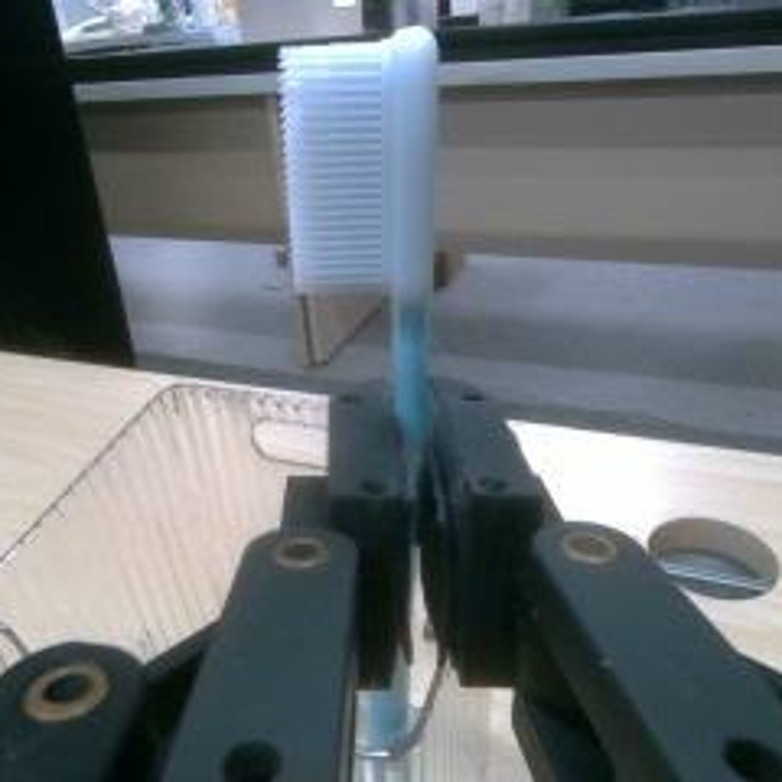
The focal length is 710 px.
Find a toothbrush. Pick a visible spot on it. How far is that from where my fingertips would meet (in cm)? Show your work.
Where the fingertips would meet: pixel (397, 431), depth ≈ 11.2 cm
Toothbrush: pixel (360, 89), depth ≈ 8.3 cm
Forward = object depth - fingertip depth = 8.3 - 11.2 = -2.9 cm
Right of the fingertips ≈ -0.7 cm
Down from the fingertips ≈ -4.2 cm
Total distance = √(forward² + right² + down²) = √((-2.9)² + (-0.7)² + (-4.2)²) = 5.2 cm
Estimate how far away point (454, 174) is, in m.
1.491
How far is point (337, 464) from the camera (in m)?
0.084
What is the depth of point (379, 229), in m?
0.088
